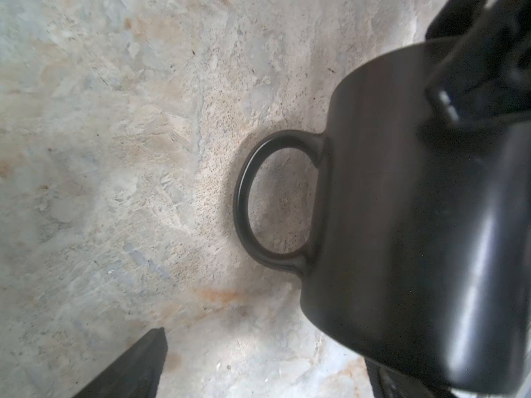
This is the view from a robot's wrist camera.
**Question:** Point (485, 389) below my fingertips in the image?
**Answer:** Yes.

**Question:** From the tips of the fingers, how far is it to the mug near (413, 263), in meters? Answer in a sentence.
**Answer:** The mug near (413, 263) is located 0.063 m from the end effector's fingertips.

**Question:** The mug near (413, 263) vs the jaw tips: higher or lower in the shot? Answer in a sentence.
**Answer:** The mug near (413, 263) is higher in the shot.

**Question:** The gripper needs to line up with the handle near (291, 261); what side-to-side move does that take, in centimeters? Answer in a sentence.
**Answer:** Lining my fingers up with the handle near (291, 261) takes a sideways move of 1.3 cm right.

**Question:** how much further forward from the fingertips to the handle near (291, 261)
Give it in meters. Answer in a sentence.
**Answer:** Only counting the approach direction, the handle near (291, 261) is forward of the fingertip plane by 0.029 m.

